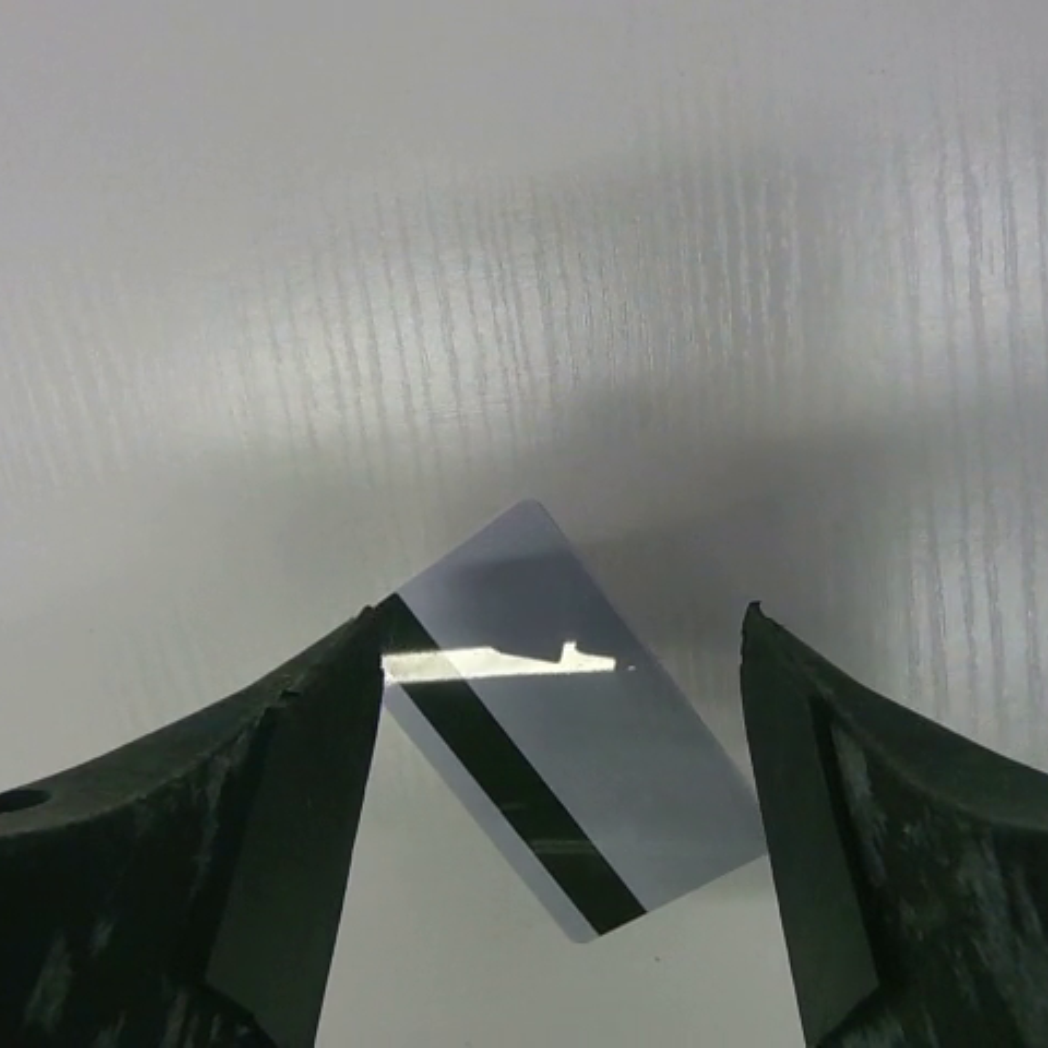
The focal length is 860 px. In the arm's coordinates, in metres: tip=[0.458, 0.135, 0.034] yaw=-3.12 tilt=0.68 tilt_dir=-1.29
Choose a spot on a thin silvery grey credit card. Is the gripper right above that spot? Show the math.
Thin silvery grey credit card: at (546, 715)
Where the gripper would land: (581, 609)
Offset right in the image ≈ -0.007 m
Offset up in the image ≈ -0.023 m
Image right, in the arm's axes = (cos(yaw), sin(yaw)) = (cos(-3.12), sin(-3.12)) = (-1.000, -0.022)
Image up, in the arm's axes = (-sin(yaw), cos(yaw)) = (0.022, -1.000)
Move = offset right × image right + offset up × image up = -0.007 × (-1.000, -0.022) + (-0.023) × (0.022, -1.000) = (0.006, 0.023) m
Target = tip + move = (0.458, 0.135) + (0.006, 0.023) = (0.464, 0.158) m
Length of the move = √(0.006² + 0.023²) = 0.024 m
Lined up (within 0.02 m)? 0.024 ≥ 0.02, so no
